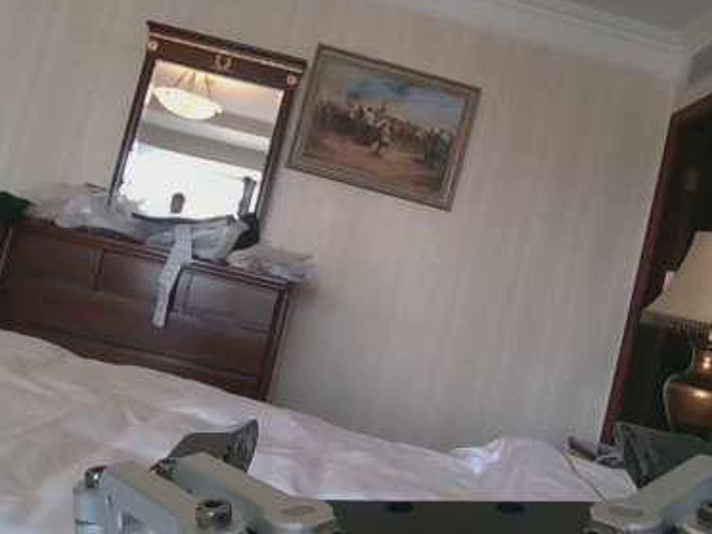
Check whether the distance from the camera to the spot at [46, 479] exceeds 1.8 m.
no

distance the spot at [477, 117] and the spot at [554, 142]
0.40 m

What's the distance to the spot at [460, 284] from the camera position?
3.61 m

The spot at [554, 142] — depth?
3.65 m

What's the camera depth reading for the spot at [37, 410]?
1.07 m

What's the 3D distance the spot at [668, 234] to the spot at [37, 410]?
3.14 m

Estimate the camera's range to the spot at [18, 376].
1.31 m

Is it more than 5.7 m from the camera to the spot at [477, 117]?
no

